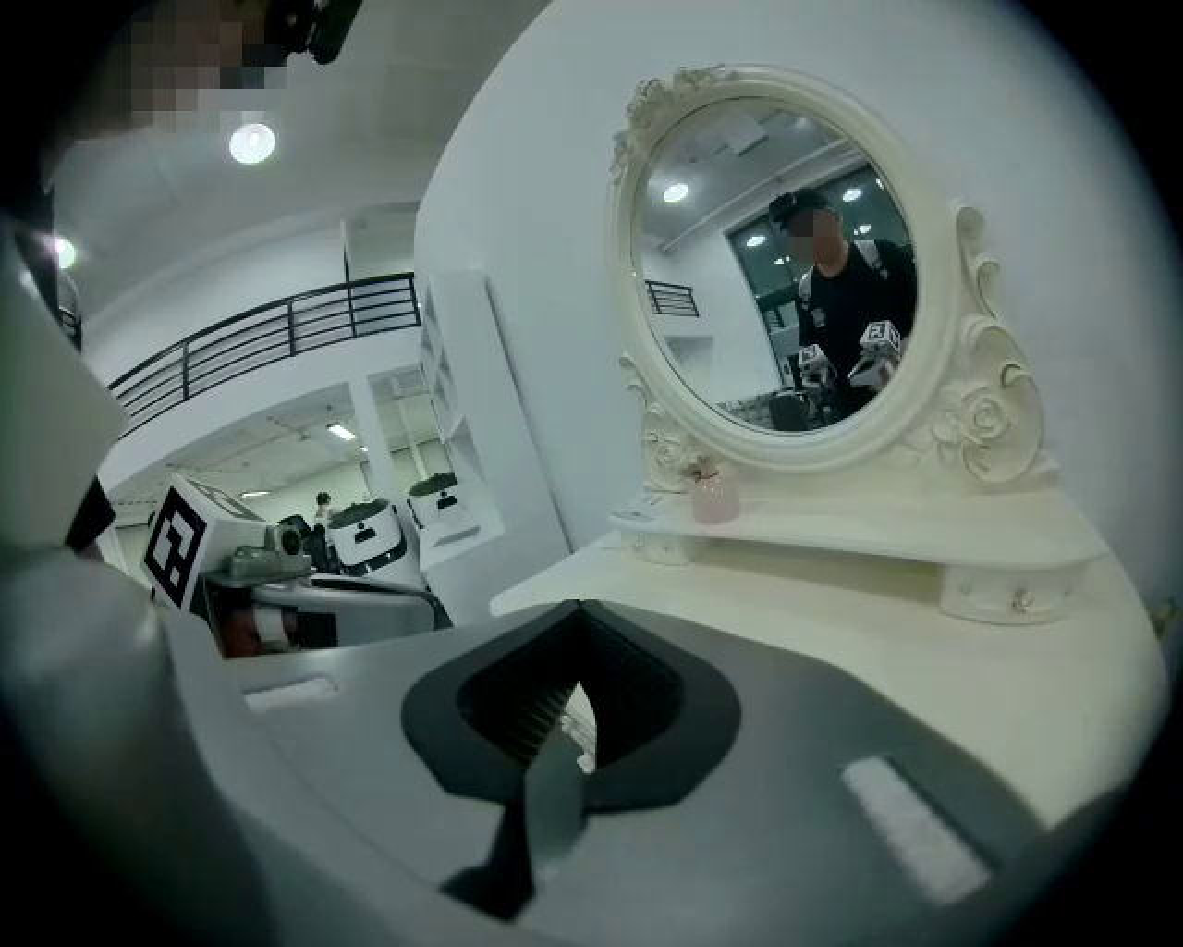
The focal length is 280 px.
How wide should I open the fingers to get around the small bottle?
roughly 7.6 cm
